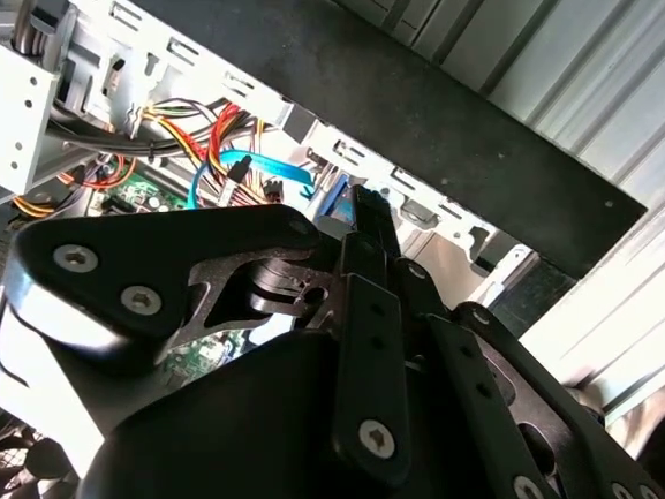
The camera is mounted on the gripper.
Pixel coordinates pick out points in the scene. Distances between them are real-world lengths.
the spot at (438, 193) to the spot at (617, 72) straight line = 0.222 meters
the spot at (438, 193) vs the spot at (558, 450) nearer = The spot at (558, 450)
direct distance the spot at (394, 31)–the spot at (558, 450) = 0.282 meters
